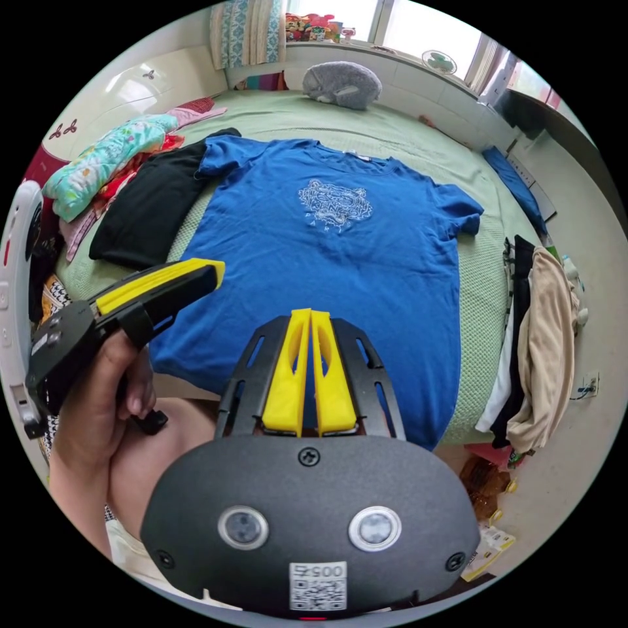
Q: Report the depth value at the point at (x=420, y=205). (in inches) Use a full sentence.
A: The range from the camera to the point at (x=420, y=205) is 12 in.
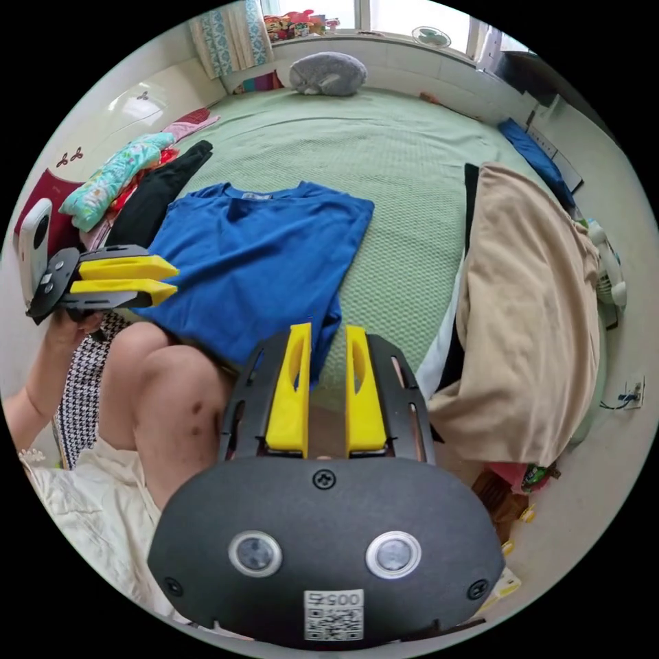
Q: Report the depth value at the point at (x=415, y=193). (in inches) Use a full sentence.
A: The range from the camera to the point at (x=415, y=193) is 11 in.
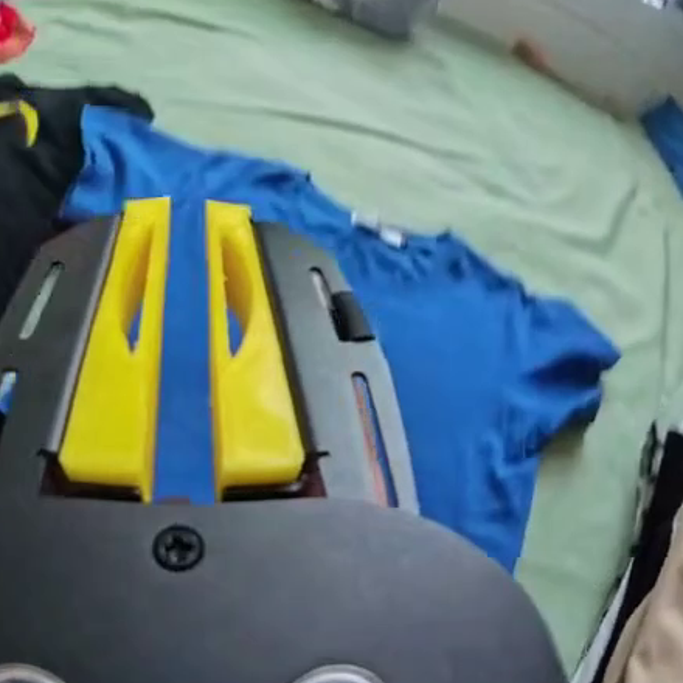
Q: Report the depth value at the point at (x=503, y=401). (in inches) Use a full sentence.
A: The range from the camera to the point at (x=503, y=401) is 18 in.
